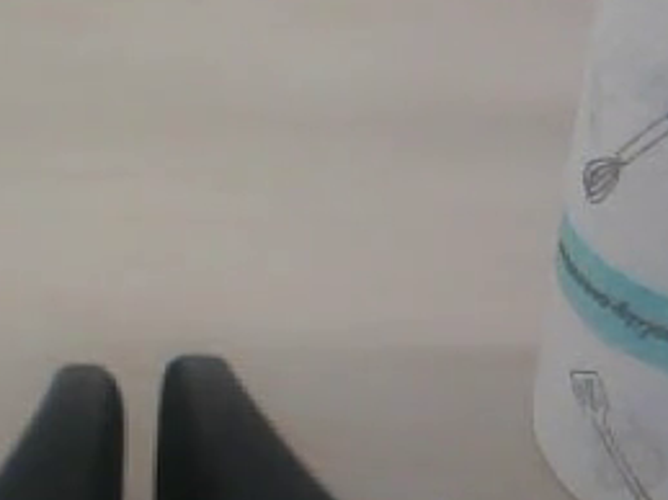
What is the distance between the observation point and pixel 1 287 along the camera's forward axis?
1.399ft

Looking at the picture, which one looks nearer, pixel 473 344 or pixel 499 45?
pixel 473 344

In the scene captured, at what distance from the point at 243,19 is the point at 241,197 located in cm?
15.5

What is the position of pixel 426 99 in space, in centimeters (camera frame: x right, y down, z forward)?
(3.9, -6.4, 55.0)

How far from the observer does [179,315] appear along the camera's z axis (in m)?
0.421

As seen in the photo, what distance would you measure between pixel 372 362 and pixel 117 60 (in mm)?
225

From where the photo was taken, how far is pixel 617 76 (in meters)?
0.302

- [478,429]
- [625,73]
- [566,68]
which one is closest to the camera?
[625,73]

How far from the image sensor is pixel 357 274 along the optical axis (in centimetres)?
44.6

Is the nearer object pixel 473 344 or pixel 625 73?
pixel 625 73

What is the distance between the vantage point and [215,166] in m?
0.496

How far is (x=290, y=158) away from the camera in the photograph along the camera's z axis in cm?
50.5

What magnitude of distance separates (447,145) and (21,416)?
0.722 ft

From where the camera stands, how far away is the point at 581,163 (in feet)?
1.060

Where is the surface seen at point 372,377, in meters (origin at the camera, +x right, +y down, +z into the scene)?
(0.011, 0.039, 0.404)

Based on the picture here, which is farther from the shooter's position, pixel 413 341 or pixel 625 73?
pixel 413 341

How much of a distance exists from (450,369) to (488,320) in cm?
3.0

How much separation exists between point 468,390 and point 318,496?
0.313 metres

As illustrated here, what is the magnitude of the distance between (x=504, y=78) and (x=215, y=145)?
0.452ft

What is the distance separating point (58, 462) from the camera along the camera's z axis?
9.3 centimetres

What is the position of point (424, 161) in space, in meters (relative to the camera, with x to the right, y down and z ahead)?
(0.035, -0.035, 0.509)

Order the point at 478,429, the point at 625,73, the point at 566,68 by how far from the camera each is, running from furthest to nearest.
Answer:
the point at 566,68 > the point at 478,429 > the point at 625,73

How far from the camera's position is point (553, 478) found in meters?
0.375
